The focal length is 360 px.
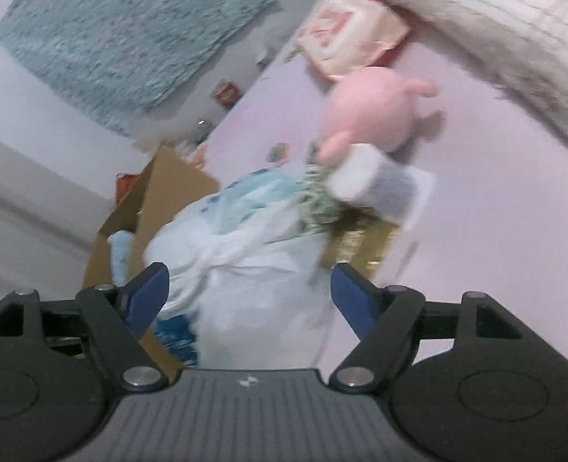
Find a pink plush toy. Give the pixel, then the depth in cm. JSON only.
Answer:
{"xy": [375, 107], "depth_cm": 26.0}

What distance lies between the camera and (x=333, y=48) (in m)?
0.380

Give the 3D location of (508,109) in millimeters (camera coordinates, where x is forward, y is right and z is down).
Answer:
(224, 168, -84)

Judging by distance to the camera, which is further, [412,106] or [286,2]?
[286,2]

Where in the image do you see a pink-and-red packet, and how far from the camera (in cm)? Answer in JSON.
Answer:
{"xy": [350, 34], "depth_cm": 36.2}

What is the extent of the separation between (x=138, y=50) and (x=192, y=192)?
1.564 metres

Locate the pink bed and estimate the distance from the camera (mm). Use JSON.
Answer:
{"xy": [486, 229], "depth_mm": 218}

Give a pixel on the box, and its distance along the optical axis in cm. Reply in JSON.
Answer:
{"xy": [166, 190], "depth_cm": 50.2}

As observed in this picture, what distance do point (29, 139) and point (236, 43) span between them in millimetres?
1210

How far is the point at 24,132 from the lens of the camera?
1.519m

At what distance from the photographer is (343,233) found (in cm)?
29.4

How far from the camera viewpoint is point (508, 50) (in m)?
0.187

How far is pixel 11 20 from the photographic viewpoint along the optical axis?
138.8 cm

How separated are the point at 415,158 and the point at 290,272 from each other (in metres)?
0.141

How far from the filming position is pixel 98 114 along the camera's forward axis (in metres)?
1.882

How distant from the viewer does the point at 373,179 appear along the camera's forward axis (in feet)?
0.825

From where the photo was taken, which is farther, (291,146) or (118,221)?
(118,221)

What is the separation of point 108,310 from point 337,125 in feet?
0.778

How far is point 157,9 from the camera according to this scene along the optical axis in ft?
5.000

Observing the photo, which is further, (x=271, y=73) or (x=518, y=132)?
(x=271, y=73)

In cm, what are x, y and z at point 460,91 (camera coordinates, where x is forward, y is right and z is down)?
(26.8, 15.2, -11.2)
